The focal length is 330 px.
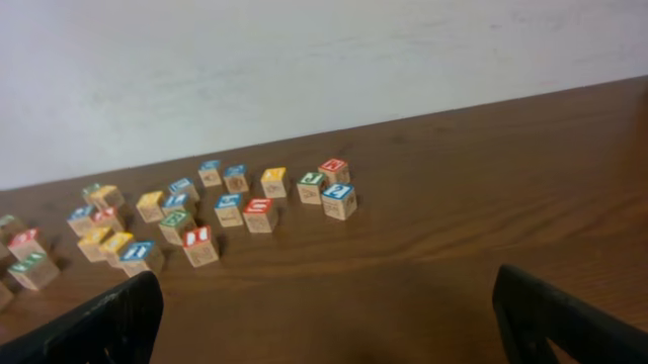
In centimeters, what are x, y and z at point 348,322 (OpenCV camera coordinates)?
(2.3, 11.7, 27.0)

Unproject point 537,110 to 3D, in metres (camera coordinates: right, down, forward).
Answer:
(0.355, -0.114, 0.534)

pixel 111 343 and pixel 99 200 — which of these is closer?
pixel 111 343

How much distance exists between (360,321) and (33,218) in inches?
23.27

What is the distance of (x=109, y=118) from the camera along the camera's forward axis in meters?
0.60

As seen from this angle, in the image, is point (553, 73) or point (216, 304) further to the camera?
point (553, 73)

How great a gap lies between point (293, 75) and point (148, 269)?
1.232 ft

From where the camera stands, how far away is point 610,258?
0.27 metres

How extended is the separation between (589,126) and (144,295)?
0.58 meters

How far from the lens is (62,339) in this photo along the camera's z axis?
0.06m

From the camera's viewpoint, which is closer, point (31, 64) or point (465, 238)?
point (465, 238)

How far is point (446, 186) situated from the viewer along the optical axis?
40.4 cm

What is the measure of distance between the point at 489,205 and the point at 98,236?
0.46 m

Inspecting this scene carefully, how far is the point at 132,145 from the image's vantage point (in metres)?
0.63

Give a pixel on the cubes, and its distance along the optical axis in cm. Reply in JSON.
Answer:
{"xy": [229, 206], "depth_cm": 40.2}

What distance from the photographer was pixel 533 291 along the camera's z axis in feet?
0.25

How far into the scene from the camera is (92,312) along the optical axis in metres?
0.07

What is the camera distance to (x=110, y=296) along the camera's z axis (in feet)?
0.25
